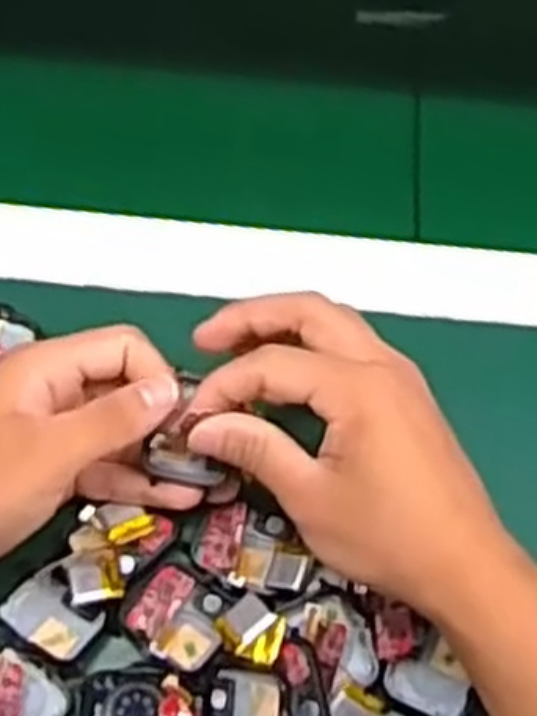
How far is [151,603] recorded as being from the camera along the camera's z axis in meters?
0.460

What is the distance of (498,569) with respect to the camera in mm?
402

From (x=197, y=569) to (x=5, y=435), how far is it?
0.339 ft

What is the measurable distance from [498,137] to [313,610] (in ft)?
0.941

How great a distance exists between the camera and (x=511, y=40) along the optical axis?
111.4cm

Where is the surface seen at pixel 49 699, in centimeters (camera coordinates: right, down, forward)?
(-8.5, 13.2, 44.7)

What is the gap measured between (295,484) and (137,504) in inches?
3.15

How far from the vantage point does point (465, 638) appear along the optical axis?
0.400m

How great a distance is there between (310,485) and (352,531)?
0.075ft

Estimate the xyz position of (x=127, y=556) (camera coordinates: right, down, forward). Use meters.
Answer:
(-0.057, 0.081, 0.467)

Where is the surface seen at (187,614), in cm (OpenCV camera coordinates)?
(-3.2, 10.3, 46.3)

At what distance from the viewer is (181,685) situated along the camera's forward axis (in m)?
0.444

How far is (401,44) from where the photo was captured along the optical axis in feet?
3.899

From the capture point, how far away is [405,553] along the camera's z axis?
406mm

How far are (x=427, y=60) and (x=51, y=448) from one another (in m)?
0.869

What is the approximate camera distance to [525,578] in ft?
1.322

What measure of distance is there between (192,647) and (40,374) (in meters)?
0.124

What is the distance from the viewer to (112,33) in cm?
128.4
